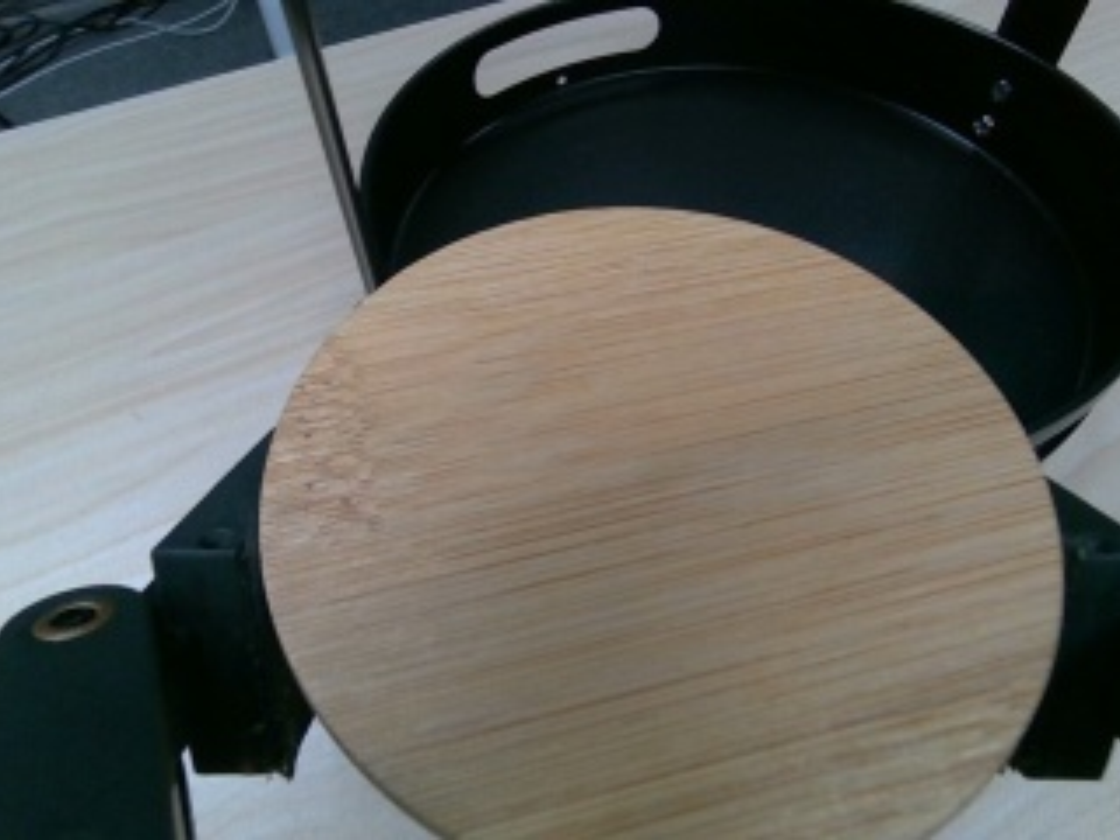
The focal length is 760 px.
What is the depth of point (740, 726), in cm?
6.2
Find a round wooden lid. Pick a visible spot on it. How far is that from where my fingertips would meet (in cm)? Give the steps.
Where the fingertips would meet: pixel (618, 470), depth ~ 11.4 cm
Round wooden lid: pixel (659, 523), depth ~ 7.1 cm
Ahead = object depth - fingertip depth = 7.1 - 11.4 = -4.3 cm
Right of the fingertips ~ 0.0 cm
Down from the fingertips ~ 0.2 cm
Straight-line distance = sqrt(ahead**2 + right**2 + down**2) = sqrt((-4.3)**2 + 0.0**2 + 0.2**2) = 4.3 cm
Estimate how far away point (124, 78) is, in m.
1.605
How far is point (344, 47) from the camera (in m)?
0.385
